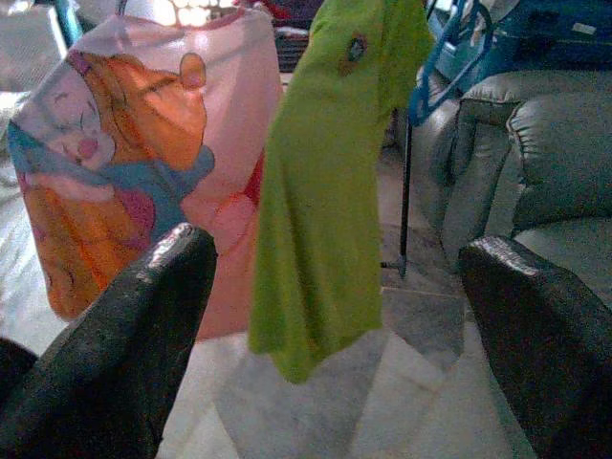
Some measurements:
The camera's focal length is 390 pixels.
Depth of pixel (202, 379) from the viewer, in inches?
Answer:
Pixel (202, 379) sits about 33.9 inches away.
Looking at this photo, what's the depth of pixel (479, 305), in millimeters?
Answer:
It's about 94 millimeters away.
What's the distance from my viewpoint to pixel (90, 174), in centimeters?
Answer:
It's roughly 42.3 centimeters from the lens.
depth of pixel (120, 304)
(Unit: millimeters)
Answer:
Around 65 millimeters.
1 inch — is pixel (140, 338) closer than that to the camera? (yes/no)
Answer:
No
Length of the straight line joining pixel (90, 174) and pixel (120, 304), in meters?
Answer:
It comes to 0.420 meters.
